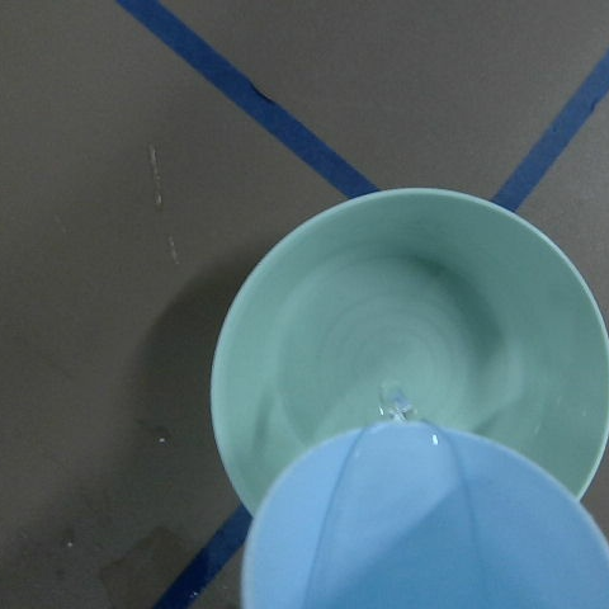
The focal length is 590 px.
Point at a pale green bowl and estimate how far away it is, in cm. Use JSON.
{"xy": [425, 291], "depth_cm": 21.0}
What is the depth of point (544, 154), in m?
0.221
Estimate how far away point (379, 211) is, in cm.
17.7
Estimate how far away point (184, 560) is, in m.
0.211
